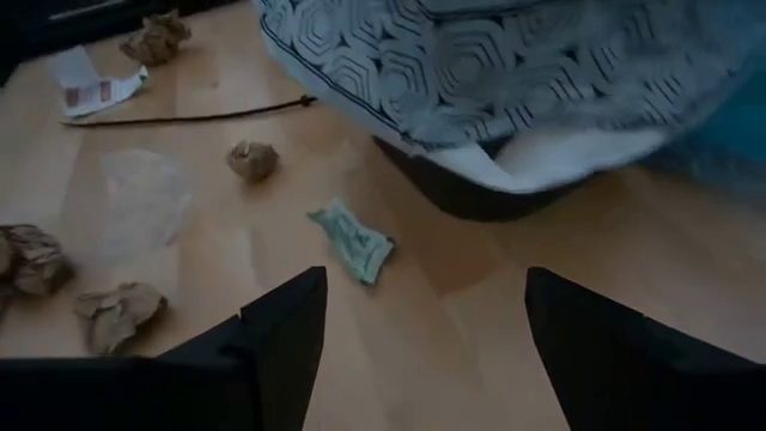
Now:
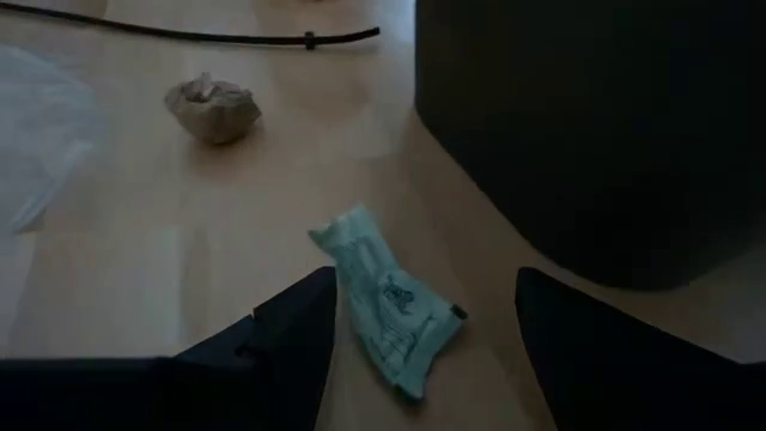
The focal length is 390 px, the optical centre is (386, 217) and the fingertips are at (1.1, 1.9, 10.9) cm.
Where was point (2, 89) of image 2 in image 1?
[137, 173]
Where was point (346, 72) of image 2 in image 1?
[331, 117]
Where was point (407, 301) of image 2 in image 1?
[366, 240]
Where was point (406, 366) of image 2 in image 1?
[365, 270]
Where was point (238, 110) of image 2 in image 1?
[265, 158]
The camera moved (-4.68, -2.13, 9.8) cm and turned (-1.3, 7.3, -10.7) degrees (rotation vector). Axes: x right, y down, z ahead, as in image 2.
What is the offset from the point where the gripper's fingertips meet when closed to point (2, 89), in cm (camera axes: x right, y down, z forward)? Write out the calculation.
Match in image 1: (137, 173)
Lens distortion: small
Without the rotation = (137, 173) rotated by (1.3, -7.3, 10.7) degrees = (75, 104)
Disparity in x = 75 - 2 = 73 px
Pixels from centre = 75 - 386 = -311 px
Depth = (focal length * move right - pixels from centre * move ahead) / disparity = (390 * (-4.68) - (-311) * 9.8) / 73 = (-1825.2 - (-3047.8)) / 73 = 1222.6 / 73 = 16.7 cm
Right of the camera: about -16.6 cm
Down from the camera: about -5.5 cm
From the fingertips = (right, down, depth) - fingertips = (-16.6, -5.5, 16.7) - (1.1, 1.9, 10.9) = (-17.7, -7.4, 5.8) cm
Would the fingertips close on that exact spot? no
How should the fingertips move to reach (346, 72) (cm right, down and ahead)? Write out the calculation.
Match in image 1: (331, 117)
Lens distortion: small
Without the rotation = (331, 117) rotated by (1.3, -7.3, 10.7) degrees = (300, 92)
Disparity in x = 300 - 346 = -46 px
Pixels from centre = 300 - 386 = -86 px
Depth = (focal length * move right - pixels from centre * move ahead) / disparity = (390 * (-4.68) - (-86) * 9.8) / (-46) = (-1825.2 - (-842.8)) / (-46) = -982.4 / (-46) = 21.4 cm
Right of the camera = (x - centre x) * depth / focal length = (346 - 386) * 21.4 / 390 = -2.2 cm
Down from the camera = (y - centre y) * depth / focal length = (72 - 217) * 21.4 / 390 = -8.0 cm
From the fingertips = (right, down, depth) - fingertips = (-2.2, -8.0, 21.4) - (1.1, 1.9, 10.9) = (-3.3, -9.9, 10.5) cm
Would the fingertips close on that exact spot? no
